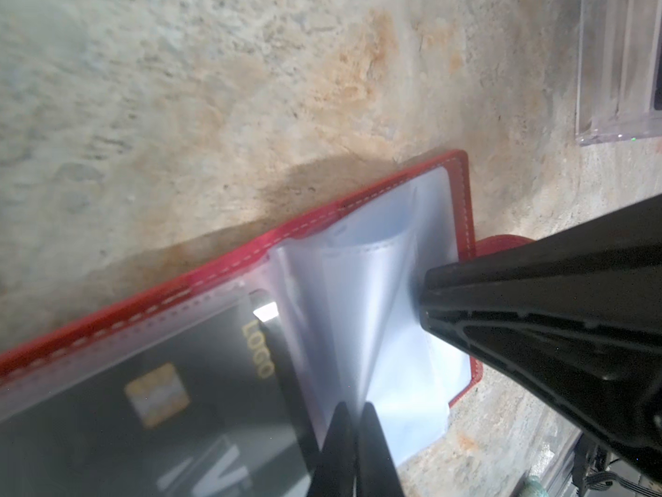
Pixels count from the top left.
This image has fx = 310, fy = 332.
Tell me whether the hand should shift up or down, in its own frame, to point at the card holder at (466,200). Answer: Up
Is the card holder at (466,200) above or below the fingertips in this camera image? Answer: Above
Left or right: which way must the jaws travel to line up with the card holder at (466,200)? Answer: Right
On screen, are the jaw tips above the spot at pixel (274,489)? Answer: Yes
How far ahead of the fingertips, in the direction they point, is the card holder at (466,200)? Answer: 0.056 meters
